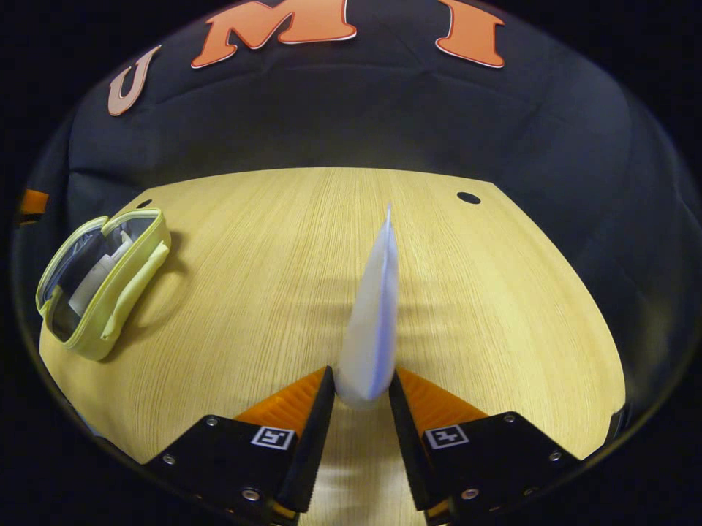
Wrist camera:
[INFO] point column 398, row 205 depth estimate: 40.8 centimeters.
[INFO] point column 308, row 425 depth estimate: 7.7 centimeters.
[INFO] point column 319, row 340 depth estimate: 21.1 centimeters.
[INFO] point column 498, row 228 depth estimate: 36.6 centimeters.
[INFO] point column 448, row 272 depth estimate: 27.9 centimeters.
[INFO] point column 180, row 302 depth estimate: 23.9 centimeters.
